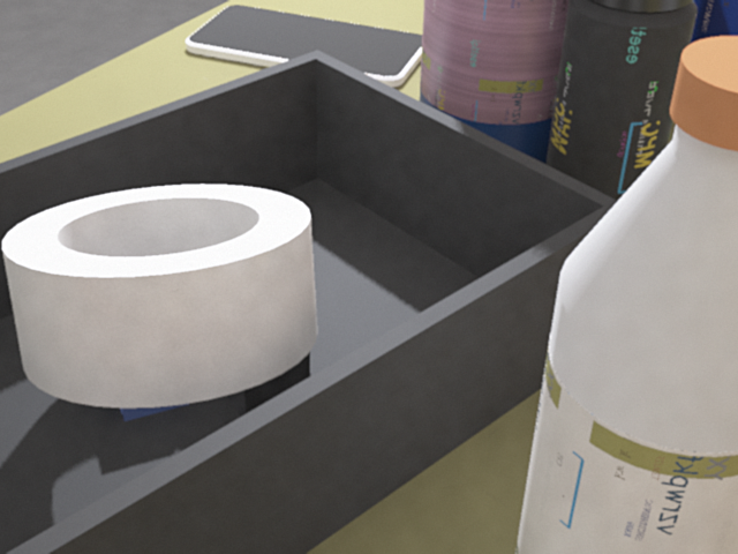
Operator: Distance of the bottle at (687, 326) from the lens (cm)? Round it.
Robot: The depth is 23 cm.
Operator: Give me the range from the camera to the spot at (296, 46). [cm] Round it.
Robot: Roughly 70 cm from the viewpoint.
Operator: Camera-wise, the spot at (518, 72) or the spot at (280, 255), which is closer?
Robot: The spot at (280, 255).
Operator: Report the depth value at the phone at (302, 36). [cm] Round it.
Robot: Close to 71 cm.
